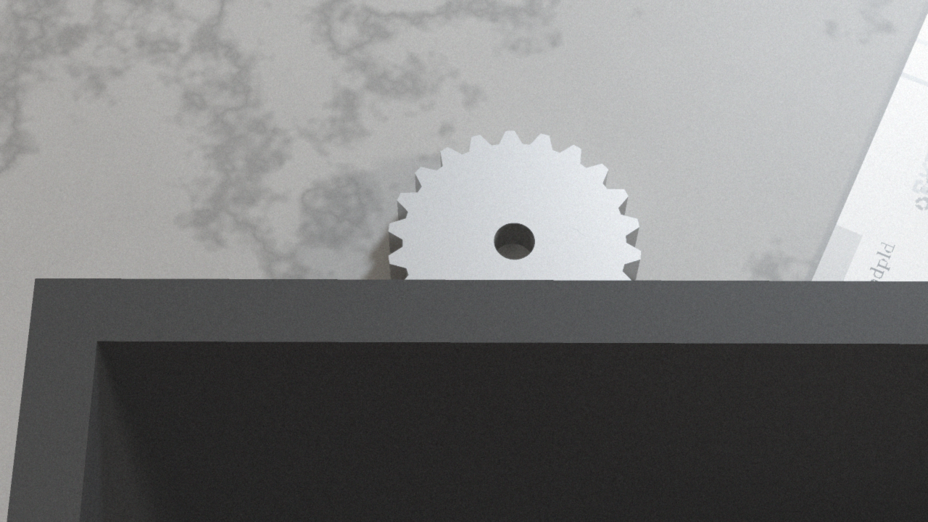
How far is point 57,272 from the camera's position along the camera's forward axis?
369mm

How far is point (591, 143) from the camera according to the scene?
1.255 ft

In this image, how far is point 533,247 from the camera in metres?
0.361

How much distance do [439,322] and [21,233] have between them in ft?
0.545

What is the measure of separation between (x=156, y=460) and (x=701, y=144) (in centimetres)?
15.6

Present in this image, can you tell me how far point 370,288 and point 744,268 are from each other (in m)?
0.152

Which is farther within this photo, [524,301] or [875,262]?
[875,262]

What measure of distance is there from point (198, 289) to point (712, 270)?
0.525 feet

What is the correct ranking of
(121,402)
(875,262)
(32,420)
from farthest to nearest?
(875,262)
(121,402)
(32,420)

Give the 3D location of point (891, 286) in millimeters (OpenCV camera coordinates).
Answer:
(57, 3, 236)

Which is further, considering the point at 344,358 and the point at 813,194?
the point at 813,194

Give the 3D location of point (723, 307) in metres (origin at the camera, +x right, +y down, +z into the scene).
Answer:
(0.034, 0.006, 0.234)

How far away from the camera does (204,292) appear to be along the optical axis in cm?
23.5

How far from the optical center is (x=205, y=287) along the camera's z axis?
23.5 centimetres

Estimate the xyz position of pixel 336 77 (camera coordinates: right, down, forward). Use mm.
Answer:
(-28, -40, 389)

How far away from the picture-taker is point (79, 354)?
231 millimetres

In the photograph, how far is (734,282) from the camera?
23.6 centimetres

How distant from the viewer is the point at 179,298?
0.235 metres

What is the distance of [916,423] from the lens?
10.20 inches

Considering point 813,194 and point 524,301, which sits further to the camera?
point 813,194

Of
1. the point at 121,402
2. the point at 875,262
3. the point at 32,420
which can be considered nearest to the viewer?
the point at 32,420

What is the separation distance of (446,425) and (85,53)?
0.169 meters
